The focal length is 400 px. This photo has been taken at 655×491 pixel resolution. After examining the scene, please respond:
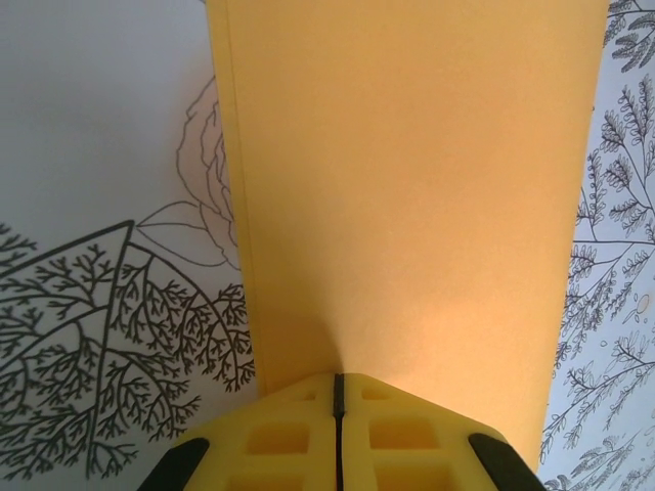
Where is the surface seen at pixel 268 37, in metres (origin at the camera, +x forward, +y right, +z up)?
(0.066, -0.010, 0.035)

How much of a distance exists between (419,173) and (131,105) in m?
0.06

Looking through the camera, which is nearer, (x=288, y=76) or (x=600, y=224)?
(x=288, y=76)

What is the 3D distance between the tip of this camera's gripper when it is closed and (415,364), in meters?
0.02

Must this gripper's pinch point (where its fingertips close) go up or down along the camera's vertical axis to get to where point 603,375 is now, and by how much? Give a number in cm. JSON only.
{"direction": "down", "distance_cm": 2.1}

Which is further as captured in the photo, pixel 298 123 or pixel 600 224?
pixel 600 224

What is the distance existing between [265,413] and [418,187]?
5.6cm

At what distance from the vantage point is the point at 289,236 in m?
0.08

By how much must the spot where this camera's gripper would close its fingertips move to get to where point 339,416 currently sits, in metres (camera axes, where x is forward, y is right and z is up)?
(-0.025, 0.000, 0.005)

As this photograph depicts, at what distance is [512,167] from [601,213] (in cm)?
5.4

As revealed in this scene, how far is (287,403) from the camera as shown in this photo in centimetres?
7.4

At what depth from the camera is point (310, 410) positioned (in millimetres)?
71

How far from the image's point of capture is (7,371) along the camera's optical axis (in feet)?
0.20

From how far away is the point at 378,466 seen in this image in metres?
0.06

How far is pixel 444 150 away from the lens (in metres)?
0.09

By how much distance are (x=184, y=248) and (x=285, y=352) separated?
3.1 cm

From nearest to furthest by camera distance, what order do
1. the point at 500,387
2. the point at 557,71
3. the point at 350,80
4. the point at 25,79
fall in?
the point at 25,79 < the point at 350,80 < the point at 557,71 < the point at 500,387

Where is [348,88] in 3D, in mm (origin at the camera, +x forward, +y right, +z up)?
(75, 3, 30)

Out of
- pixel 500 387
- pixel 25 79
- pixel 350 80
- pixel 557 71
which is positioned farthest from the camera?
pixel 500 387

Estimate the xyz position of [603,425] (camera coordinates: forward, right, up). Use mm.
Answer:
(182, 126, -83)

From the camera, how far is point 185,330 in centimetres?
7.3

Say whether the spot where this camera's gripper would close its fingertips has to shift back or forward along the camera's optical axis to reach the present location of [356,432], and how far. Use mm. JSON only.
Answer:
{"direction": "back", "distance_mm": 30}

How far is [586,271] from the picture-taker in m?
0.14

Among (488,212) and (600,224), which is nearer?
(488,212)

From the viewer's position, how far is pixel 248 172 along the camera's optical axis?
71 mm

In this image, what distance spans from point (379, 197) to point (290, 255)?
23 millimetres

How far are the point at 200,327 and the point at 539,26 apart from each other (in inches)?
3.98
